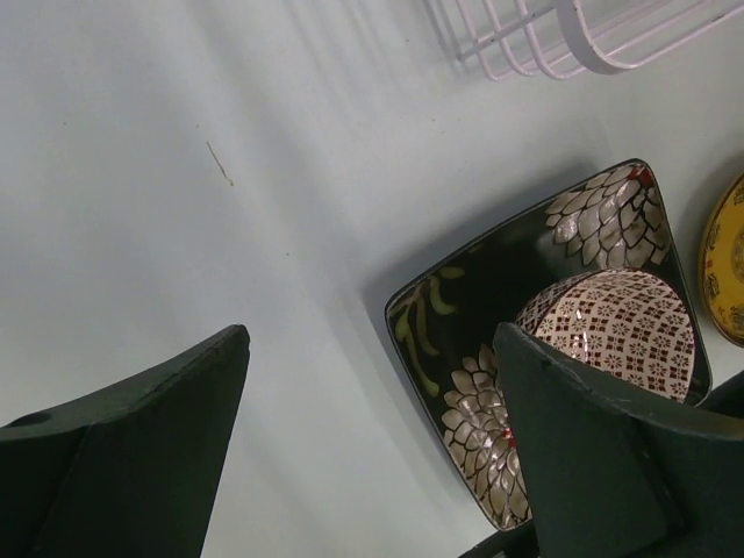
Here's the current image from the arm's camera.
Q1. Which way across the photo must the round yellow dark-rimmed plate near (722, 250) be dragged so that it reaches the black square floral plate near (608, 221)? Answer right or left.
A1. left

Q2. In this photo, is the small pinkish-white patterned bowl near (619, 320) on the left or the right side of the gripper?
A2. right

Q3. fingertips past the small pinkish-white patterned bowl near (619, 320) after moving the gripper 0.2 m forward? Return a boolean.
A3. true

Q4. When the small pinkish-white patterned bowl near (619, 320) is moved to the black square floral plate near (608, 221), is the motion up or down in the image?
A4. up

